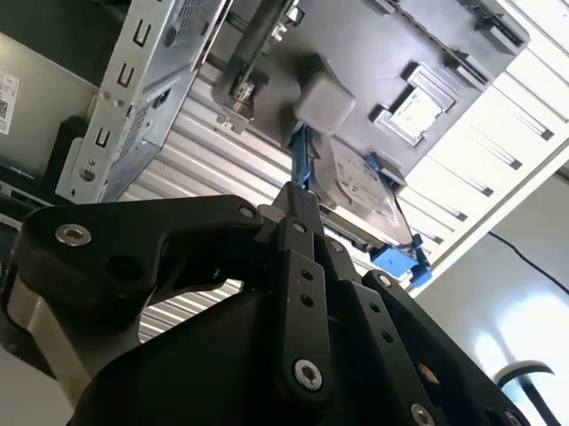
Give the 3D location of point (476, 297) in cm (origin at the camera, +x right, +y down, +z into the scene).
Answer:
(83.2, 36.8, 150.2)

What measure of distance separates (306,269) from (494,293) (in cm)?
168.9

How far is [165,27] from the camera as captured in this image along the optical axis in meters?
0.163

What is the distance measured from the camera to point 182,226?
0.290ft

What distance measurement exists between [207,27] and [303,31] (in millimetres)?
91

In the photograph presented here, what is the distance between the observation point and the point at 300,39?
0.310m

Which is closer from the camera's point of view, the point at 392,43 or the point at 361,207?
the point at 361,207

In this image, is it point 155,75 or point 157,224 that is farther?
point 155,75

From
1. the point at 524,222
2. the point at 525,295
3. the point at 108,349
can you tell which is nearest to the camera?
the point at 108,349

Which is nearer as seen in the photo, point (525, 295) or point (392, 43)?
point (392, 43)

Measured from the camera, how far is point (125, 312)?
68 mm

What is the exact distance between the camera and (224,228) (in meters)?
0.098

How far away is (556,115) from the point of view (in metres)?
0.351

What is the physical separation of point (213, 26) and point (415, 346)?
0.283m

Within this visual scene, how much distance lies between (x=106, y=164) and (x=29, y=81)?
58 millimetres

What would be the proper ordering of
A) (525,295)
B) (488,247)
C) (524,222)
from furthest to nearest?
(525,295)
(488,247)
(524,222)

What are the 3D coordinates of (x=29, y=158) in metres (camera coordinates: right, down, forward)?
(-0.155, -0.033, 0.212)

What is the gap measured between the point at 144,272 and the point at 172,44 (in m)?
0.160

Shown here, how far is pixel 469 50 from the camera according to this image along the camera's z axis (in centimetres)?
31.2

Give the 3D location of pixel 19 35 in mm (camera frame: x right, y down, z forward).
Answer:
(-140, -94, 184)

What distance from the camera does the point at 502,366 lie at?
1.746 metres

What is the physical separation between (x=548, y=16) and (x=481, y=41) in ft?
0.200

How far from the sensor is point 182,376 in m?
0.059
